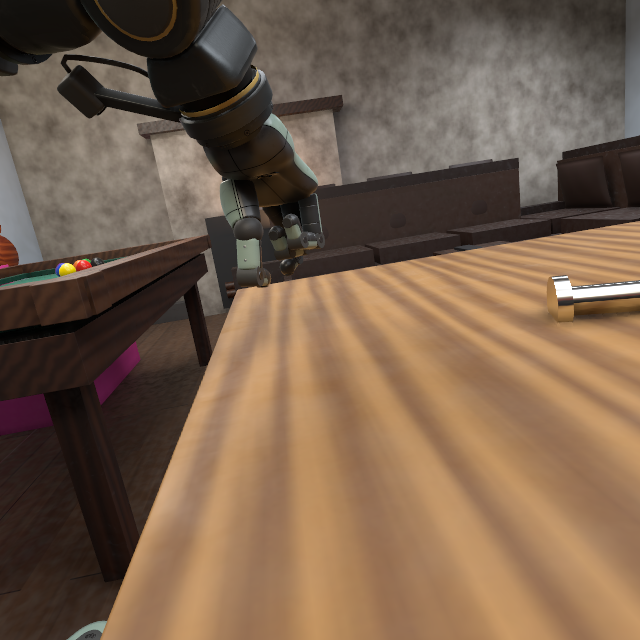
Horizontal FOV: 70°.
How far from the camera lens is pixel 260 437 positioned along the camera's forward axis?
251mm

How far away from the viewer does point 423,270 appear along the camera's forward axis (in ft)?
2.27

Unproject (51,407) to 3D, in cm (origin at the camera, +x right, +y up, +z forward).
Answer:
(-69.0, -22.5, 116.2)

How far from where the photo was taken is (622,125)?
5.06m

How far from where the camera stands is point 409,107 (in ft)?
15.61

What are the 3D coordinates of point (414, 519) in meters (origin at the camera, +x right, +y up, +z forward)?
(0.035, -0.075, 0.169)

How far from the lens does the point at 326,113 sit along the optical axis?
14.791 ft

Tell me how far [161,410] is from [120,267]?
1.41m

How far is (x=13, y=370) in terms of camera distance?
3.372 feet

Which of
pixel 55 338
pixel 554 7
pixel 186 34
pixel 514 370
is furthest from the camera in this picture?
pixel 554 7

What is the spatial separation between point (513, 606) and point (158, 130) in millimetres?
4842

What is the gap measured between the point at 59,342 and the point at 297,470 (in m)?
1.00

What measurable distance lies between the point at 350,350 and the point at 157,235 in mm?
4802

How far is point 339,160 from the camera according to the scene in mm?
4796

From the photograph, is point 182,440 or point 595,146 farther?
point 595,146

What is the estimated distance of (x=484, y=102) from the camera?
15.852 feet

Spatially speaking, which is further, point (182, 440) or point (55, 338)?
point (55, 338)

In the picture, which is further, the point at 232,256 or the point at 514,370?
the point at 232,256

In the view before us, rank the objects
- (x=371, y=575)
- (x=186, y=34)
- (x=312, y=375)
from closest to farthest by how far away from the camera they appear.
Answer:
1. (x=371, y=575)
2. (x=186, y=34)
3. (x=312, y=375)

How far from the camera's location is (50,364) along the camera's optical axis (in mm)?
1034

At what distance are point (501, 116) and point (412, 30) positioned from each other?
1295 mm

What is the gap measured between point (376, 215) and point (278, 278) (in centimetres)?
114.5

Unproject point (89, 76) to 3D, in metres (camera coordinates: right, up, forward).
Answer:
(-0.150, 0.158, 0.294)
